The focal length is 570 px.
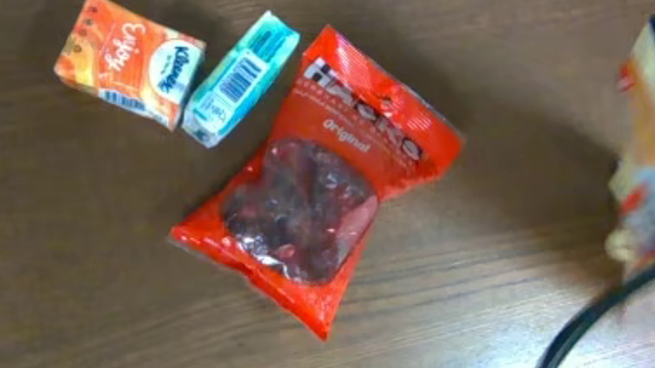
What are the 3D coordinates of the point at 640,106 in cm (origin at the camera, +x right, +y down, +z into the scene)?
(14.9, -3.6, 30.0)

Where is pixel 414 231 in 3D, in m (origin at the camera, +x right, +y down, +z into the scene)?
(0.057, 0.033, 0.396)

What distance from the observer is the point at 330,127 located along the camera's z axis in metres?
0.345

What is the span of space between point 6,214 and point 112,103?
3.68 inches

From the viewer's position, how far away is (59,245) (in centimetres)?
32.0

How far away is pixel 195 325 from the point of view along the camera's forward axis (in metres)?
0.340

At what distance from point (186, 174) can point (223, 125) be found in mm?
50

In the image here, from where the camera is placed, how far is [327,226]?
1.096 ft

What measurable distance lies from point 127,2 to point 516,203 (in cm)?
29.8

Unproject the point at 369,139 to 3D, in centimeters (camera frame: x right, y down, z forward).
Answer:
(2.4, -2.6, 35.1)

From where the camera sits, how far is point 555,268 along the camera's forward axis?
1.401 feet

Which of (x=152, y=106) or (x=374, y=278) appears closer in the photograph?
(x=152, y=106)

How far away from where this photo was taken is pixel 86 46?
12.22 inches

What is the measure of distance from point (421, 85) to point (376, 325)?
6.59 inches

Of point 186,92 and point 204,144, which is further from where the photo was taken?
point 204,144

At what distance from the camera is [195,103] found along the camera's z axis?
12.29 inches

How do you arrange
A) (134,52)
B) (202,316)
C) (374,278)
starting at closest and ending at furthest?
(134,52) < (202,316) < (374,278)

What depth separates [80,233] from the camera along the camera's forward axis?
0.325 meters

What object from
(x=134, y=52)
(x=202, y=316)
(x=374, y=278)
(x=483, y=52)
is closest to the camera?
(x=134, y=52)

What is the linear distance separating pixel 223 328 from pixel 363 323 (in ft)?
0.309

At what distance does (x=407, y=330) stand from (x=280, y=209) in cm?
12.9

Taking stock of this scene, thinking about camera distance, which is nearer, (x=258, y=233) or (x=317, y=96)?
(x=258, y=233)

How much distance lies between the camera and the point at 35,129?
1.064 ft
